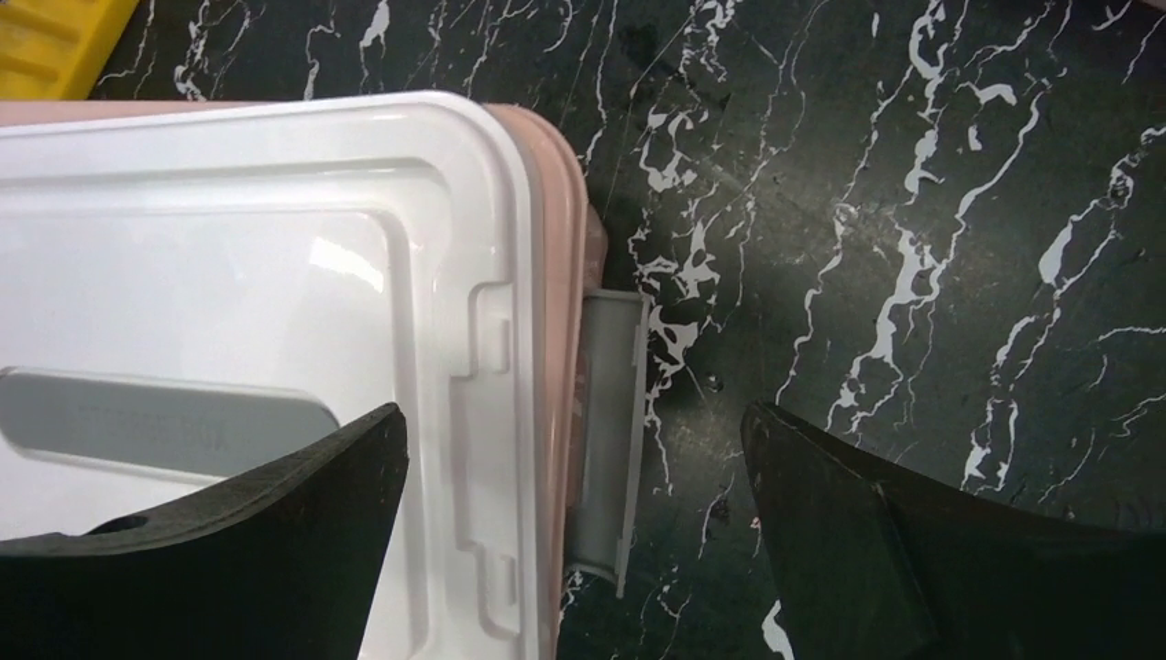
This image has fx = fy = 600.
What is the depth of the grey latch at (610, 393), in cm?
21.8
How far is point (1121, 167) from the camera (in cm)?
25.5
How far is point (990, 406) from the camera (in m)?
0.281
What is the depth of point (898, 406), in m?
0.292
